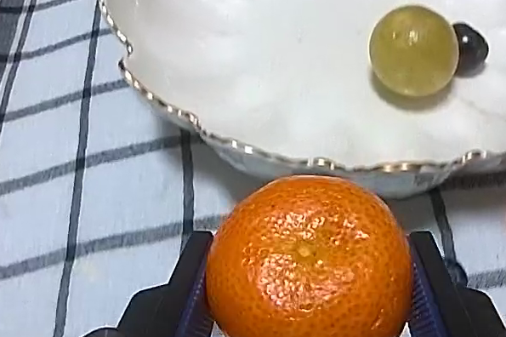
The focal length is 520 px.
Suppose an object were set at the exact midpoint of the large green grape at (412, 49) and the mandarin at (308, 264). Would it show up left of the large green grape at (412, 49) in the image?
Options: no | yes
yes
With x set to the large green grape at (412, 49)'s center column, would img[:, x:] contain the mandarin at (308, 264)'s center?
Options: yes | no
no
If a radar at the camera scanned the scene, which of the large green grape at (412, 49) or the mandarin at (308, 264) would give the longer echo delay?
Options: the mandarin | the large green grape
the large green grape
